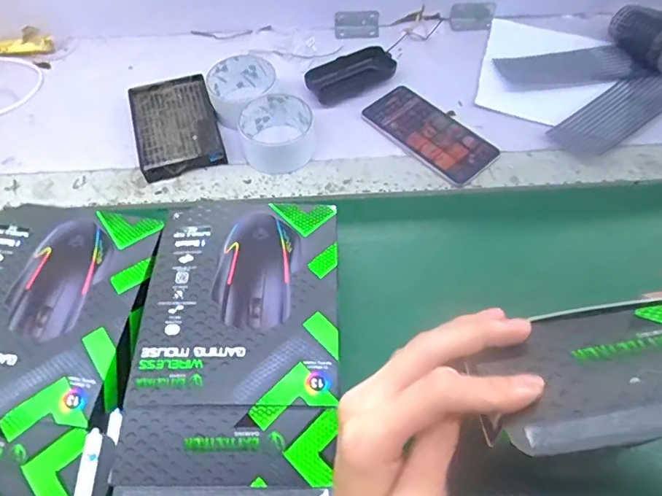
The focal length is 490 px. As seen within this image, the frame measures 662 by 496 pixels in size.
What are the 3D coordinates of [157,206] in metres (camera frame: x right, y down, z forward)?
(-0.183, -0.044, 0.513)

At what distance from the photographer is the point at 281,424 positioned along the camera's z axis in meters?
0.353

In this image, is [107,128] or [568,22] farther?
[568,22]

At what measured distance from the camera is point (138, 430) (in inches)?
13.87

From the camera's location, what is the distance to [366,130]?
0.581m

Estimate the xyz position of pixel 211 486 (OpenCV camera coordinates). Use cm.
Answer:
(-8.3, 16.6, 34.1)

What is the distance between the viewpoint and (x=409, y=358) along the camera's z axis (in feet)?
0.783

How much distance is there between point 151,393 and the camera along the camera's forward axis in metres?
0.360

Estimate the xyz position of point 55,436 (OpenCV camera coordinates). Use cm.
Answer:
(-19.7, 13.5, 34.9)

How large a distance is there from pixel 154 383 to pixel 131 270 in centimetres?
10.3

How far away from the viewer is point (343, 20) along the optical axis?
66.8 centimetres

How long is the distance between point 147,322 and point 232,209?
12.6 centimetres

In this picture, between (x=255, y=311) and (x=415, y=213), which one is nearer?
(x=255, y=311)

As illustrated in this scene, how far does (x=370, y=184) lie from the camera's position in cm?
53.4

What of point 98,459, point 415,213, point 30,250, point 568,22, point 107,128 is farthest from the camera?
point 568,22

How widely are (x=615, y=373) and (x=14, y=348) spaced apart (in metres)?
0.406

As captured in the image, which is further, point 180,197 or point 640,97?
point 640,97

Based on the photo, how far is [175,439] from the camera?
351mm

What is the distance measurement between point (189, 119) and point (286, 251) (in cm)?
23.9

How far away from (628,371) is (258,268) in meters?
0.278

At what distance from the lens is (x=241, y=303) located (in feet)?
1.300

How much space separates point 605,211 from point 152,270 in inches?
18.00

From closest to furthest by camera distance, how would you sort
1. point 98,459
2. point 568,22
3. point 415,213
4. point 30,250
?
point 98,459 → point 30,250 → point 415,213 → point 568,22
